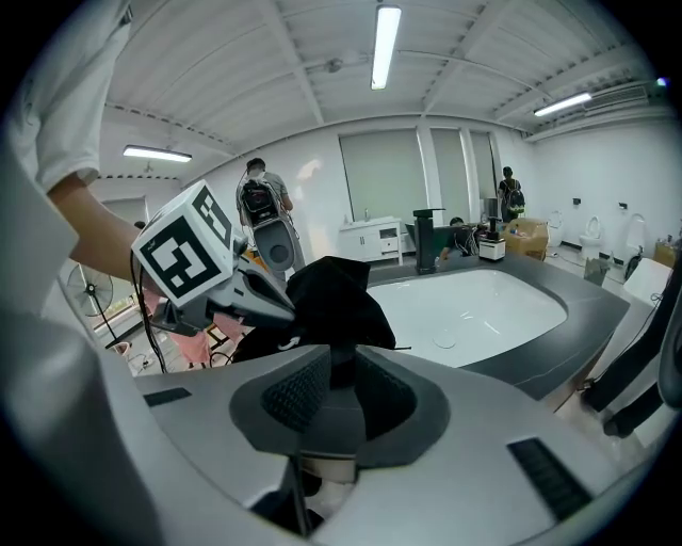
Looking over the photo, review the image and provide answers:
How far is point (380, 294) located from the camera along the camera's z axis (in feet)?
1.47

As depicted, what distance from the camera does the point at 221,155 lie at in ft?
8.35

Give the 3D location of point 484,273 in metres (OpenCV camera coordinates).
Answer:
(0.423, 0.020, 0.394)

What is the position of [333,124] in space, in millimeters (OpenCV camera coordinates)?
(-182, -2620, 2401)

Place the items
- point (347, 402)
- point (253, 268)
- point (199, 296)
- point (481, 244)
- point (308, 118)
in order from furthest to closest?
point (308, 118)
point (481, 244)
point (253, 268)
point (347, 402)
point (199, 296)

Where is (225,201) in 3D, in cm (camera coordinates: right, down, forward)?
(-263.6, -147.9, 301.8)

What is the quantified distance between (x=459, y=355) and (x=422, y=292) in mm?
194

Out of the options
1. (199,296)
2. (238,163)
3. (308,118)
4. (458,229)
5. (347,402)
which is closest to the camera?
(199,296)

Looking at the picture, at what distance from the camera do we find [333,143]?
8.483 ft

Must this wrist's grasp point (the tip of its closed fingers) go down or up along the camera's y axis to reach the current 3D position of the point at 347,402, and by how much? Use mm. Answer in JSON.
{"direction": "down", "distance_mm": 102}

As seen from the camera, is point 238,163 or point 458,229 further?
point 238,163

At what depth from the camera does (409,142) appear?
250.1 cm

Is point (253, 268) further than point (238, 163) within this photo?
No

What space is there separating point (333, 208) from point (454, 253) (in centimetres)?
216.6

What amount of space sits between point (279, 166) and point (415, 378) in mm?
3613

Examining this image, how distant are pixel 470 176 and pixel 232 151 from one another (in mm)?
4871

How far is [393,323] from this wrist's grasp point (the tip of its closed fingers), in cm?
38.0

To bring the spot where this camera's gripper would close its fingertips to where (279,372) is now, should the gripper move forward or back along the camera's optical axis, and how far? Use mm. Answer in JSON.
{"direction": "back", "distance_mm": 41}

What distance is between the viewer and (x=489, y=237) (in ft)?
1.37

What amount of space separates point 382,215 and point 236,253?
3091 millimetres

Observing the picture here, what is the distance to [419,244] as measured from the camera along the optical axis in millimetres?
449

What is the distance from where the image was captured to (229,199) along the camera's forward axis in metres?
3.01

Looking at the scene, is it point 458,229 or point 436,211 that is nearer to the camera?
point 458,229

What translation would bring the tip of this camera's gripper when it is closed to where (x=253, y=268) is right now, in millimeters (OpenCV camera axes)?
(-113, -51, 93)

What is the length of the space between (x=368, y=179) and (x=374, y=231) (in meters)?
1.09

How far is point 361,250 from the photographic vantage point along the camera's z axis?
8.744 feet

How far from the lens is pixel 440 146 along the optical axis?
2.44 meters
